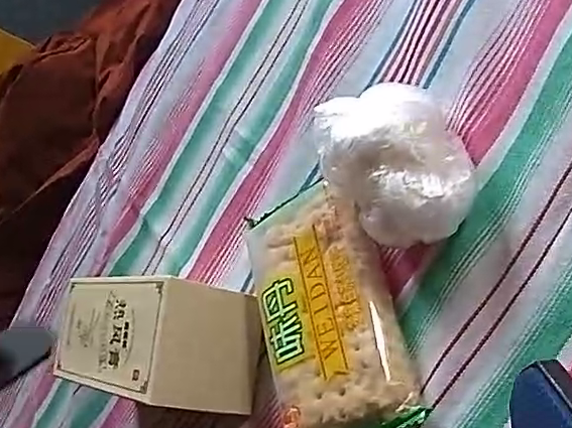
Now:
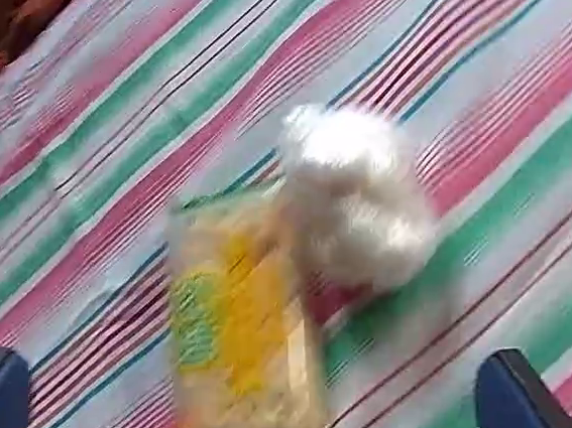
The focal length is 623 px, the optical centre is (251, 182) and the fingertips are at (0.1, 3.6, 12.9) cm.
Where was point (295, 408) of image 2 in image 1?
[379, 380]
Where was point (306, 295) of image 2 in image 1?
[374, 270]
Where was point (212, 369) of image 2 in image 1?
[301, 363]
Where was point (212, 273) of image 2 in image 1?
[287, 274]
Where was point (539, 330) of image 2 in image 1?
out of view
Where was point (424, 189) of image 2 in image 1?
[459, 139]
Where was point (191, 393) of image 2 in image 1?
[288, 390]
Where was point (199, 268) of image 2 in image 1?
[276, 273]
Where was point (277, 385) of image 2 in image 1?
[360, 362]
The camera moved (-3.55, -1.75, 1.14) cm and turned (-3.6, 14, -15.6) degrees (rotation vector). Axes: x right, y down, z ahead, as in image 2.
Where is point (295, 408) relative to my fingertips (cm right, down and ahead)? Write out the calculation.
Match in image 1: (379, 380)
Lens distortion: significant, but it mostly cancels in the depth
With the camera's turn undone = (379, 380) rotated by (3.6, -14, 15.6) degrees = (175, 342)
Shift in x = 175 - 295 = -120 px
Pixels from centre = 175 - 251 = -76 px
Depth = (focal length · move right - pixels from centre · move ahead) / shift = (623 · (-3.55) - (-76) · 1.14) / (-120) = (-2211.65 - (-86.64)) / (-120) = -2125.01 / (-120) = 17.7 cm
Right of the camera ≈ 1.3 cm
Down from the camera ≈ 6.8 cm
Offset = (right, down, depth) - fingertips = (1.3, 6.8, 17.7) - (0.1, 3.6, 12.9) = (1.2, 3.2, 4.8) cm
Between the fingers? no
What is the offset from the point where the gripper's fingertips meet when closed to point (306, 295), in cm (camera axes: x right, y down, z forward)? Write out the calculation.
Match in image 1: (374, 270)
Lens distortion: small
With the camera's turn undone = (374, 270) rotated by (3.6, -14, 15.6) degrees = (199, 238)
Shift in x = 199 - 306 = -107 px
Pixels from centre = 199 - 251 = -52 px
Depth = (focal length · move right - pixels from centre · move ahead) / shift = (623 · (-3.55) - (-52) · 1.14) / (-107) = (-2211.65 - (-59.28)) / (-107) = -2152.37 / (-107) = 20.1 cm
Right of the camera = (x - centre x) · depth / focal length = (306 - 251) · 20.1 / 623 = 1.8 cm
Down from the camera = (y - centre y) · depth / focal length = (295 - 182) · 20.1 / 623 = 3.6 cm
Offset = (right, down, depth) - fingertips = (1.8, 3.6, 20.1) - (0.1, 3.6, 12.9) = (1.7, 0.0, 7.2) cm
Between the fingers? no
